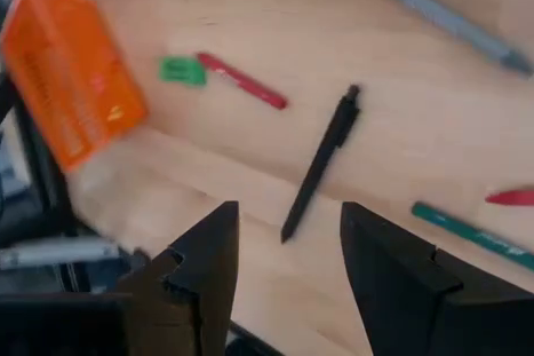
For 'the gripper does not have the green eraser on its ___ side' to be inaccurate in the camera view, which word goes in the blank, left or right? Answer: left
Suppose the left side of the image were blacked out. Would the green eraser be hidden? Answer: yes
